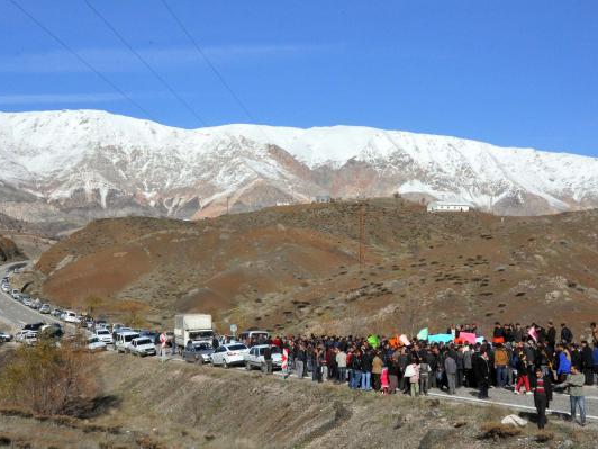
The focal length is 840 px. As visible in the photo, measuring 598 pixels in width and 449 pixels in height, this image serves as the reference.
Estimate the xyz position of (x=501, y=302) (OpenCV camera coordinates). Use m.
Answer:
(16.22, 6.20, 67.76)

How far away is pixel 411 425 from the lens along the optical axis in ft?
86.5

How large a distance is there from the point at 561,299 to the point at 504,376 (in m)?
37.5

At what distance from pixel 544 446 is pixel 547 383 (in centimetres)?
177

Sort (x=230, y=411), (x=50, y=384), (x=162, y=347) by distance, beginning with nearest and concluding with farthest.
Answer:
(x=230, y=411), (x=50, y=384), (x=162, y=347)

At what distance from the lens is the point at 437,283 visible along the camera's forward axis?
76.5m

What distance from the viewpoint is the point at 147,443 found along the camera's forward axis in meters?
30.2

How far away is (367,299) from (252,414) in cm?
4333

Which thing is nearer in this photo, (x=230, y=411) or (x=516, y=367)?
(x=516, y=367)

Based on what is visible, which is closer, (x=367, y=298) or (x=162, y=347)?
(x=162, y=347)

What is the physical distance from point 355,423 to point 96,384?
30.9 metres

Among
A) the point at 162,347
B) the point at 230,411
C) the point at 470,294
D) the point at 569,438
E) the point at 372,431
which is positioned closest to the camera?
the point at 569,438

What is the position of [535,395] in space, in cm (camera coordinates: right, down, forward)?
(612, 442, 2192)

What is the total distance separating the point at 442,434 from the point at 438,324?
43.0 meters

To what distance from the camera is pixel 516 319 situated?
211 ft

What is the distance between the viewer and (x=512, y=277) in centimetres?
7360

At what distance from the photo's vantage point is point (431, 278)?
3136 inches

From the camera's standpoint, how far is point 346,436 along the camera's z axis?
28646mm

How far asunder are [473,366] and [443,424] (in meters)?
3.58

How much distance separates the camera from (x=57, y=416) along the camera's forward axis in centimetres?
3797

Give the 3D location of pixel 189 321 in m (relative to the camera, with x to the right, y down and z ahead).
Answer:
(-8.03, 7.09, 61.85)

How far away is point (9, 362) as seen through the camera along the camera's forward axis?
193ft
